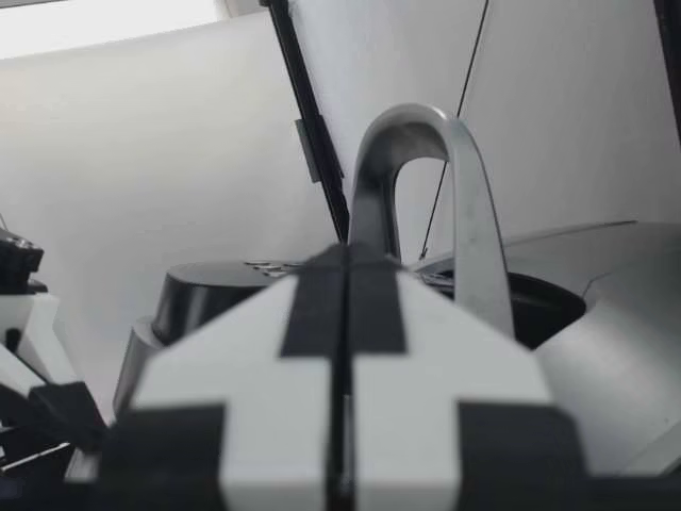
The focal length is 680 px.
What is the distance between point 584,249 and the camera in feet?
1.024

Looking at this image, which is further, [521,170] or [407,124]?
[521,170]

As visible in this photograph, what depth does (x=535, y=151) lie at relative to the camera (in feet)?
1.627

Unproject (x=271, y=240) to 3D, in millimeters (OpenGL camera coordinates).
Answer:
(-93, 35, -960)

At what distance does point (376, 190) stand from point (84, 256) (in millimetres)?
786

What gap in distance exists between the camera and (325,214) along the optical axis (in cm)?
94.2

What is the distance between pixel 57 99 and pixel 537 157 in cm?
71.3

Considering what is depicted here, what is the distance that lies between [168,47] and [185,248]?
0.278 metres

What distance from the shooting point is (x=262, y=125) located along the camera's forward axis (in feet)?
3.041

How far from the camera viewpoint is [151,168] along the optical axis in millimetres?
957

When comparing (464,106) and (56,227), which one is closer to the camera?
(464,106)

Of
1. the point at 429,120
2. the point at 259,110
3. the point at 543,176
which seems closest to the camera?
the point at 429,120

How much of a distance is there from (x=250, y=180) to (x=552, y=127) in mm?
548

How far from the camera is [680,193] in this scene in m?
0.383

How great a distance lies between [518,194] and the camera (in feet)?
1.748

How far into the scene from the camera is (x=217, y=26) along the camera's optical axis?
2.971 feet

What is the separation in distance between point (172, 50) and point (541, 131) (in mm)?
602

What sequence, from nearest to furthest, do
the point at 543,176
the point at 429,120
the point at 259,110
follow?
1. the point at 429,120
2. the point at 543,176
3. the point at 259,110

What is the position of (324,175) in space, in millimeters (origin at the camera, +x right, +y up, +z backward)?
(-17, 115, -863)

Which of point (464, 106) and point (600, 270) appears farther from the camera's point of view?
point (464, 106)

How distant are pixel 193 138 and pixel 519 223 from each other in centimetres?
54.7

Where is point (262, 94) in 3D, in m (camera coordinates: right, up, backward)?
(-0.102, 0.232, -0.918)

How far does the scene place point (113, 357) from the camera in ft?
3.435
